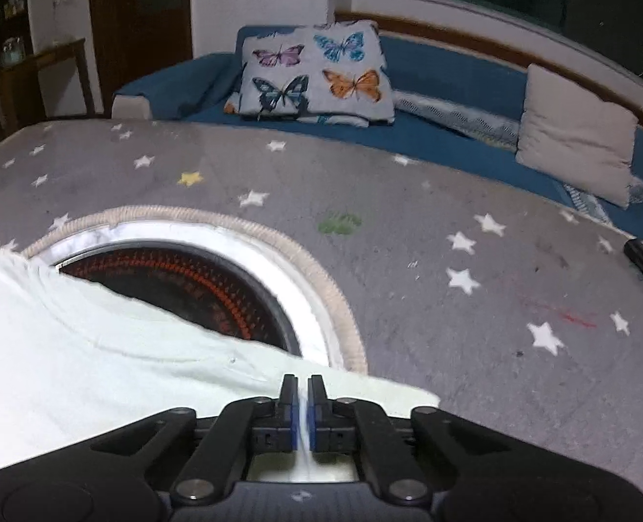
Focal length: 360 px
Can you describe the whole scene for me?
A white cloth lies across the lower left of a grey surface dotted with stars, partly covering a round item with a dark centre and a pale rim. Behind it is a blue sofa with a butterfly-patterned pillow and a plain light one. Your black gripper reaches in from the bottom of the view.

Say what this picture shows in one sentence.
A black gripper is at a piece of white cloth lying on a grey star-patterned surface, with a blue sofa and pillows behind it.

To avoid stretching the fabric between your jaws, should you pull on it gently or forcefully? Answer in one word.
Gently

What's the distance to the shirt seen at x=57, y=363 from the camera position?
0.16 m

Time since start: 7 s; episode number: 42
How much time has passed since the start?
7 seconds have passed since the start.

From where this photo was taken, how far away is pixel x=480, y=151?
1.32 m

